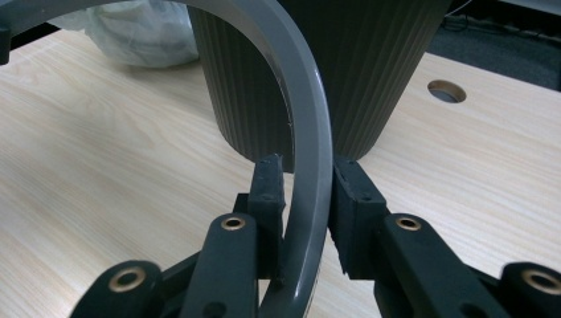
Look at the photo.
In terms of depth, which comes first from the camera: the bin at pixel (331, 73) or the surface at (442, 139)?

the bin at pixel (331, 73)

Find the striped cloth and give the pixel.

I don't see the striped cloth anywhere in the frame.

